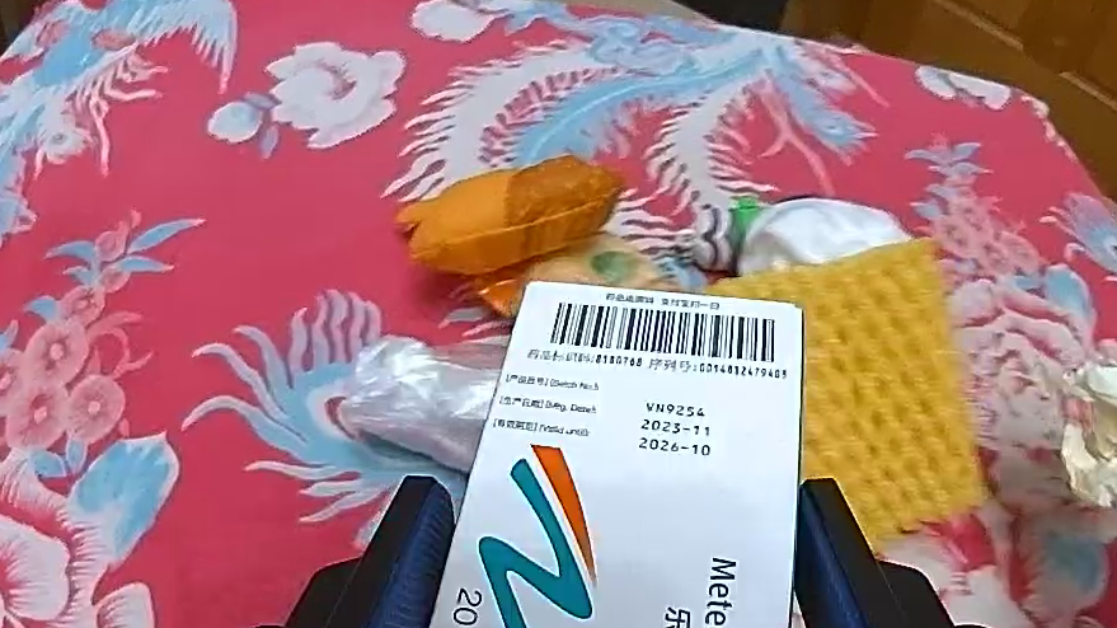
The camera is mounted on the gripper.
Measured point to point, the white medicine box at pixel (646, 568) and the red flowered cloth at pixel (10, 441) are 19.0cm apart.
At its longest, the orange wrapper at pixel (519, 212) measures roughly 6.2cm.
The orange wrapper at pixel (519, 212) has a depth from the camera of 20.7cm.
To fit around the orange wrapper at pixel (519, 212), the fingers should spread 2.6cm.
